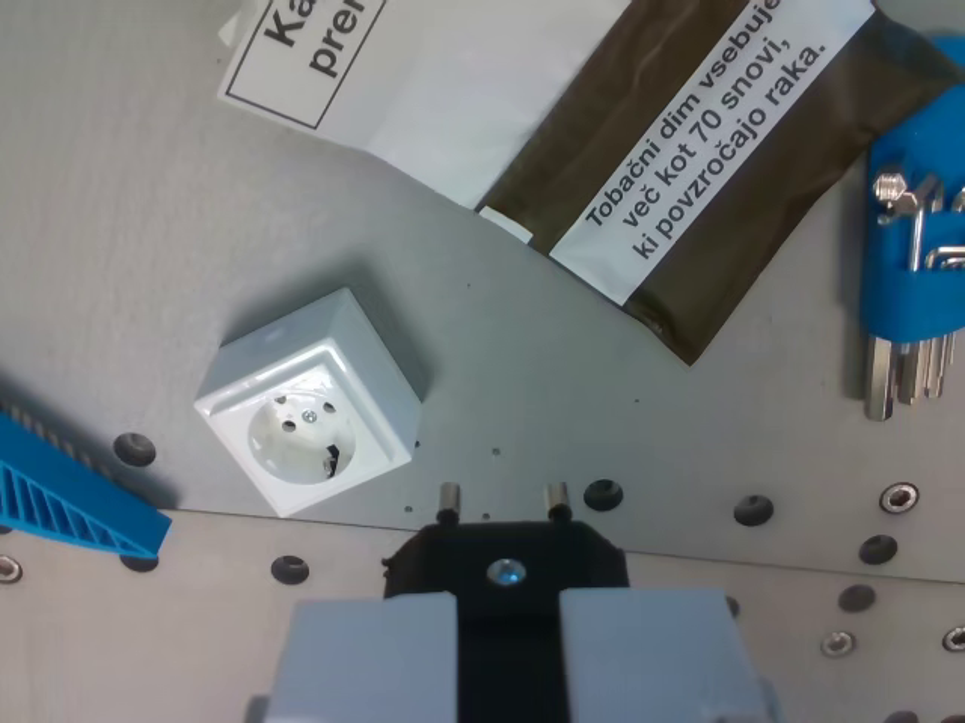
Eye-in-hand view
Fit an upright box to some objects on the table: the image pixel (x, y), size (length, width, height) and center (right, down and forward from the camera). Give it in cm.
white power socket: [311, 404]; [6.4, 6.2, 5.3]; [-6.7, 1.4, 36.9] cm

